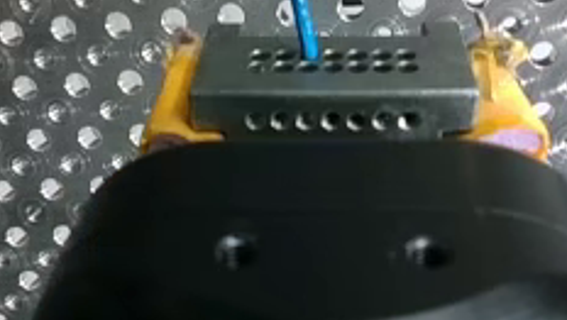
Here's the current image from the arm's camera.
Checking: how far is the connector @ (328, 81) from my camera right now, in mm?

123 millimetres

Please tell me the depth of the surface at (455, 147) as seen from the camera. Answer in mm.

93 millimetres

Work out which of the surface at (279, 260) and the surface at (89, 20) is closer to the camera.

the surface at (279, 260)

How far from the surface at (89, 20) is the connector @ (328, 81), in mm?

158 millimetres

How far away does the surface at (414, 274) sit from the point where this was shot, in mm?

74 millimetres

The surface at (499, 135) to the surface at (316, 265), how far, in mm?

57 millimetres

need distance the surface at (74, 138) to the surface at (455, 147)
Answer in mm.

209 millimetres

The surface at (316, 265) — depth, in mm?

76 millimetres

